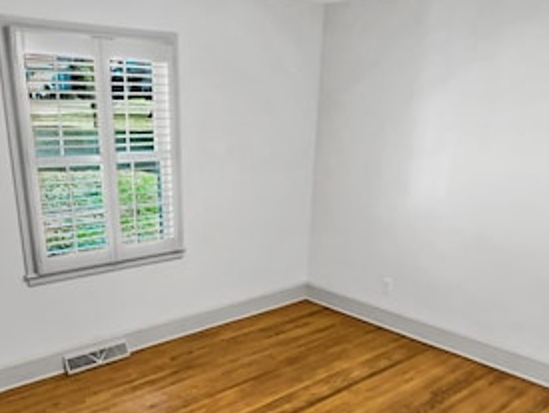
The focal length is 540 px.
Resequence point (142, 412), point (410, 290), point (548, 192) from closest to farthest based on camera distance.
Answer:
point (142, 412)
point (548, 192)
point (410, 290)

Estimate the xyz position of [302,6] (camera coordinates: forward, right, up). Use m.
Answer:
(4.37, 0.17, 1.44)

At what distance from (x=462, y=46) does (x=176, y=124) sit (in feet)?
6.15

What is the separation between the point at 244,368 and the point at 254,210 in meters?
1.34

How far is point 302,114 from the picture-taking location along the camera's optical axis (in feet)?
14.9

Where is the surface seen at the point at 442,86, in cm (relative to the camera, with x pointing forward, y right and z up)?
(387, 107, 74)

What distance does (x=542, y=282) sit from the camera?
3.50 meters

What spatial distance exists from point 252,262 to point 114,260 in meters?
1.26

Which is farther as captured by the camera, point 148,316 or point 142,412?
point 148,316

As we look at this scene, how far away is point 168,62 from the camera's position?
3569mm

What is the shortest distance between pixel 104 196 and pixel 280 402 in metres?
1.67

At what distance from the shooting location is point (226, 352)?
369 cm

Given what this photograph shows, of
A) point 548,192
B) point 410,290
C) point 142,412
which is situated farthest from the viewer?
point 410,290

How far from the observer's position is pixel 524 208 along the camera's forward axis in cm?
356

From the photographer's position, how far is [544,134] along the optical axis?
11.3 ft

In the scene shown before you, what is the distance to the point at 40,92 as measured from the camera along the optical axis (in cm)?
301

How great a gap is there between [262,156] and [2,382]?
2.45 m

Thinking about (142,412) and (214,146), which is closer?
(142,412)

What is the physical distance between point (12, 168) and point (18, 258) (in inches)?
20.3

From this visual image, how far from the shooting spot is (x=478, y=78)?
3702 millimetres

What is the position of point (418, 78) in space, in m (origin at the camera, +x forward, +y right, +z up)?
(3.99, 0.94, 0.82)

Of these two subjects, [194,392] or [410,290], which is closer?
[194,392]

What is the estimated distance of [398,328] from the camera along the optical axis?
13.7 ft
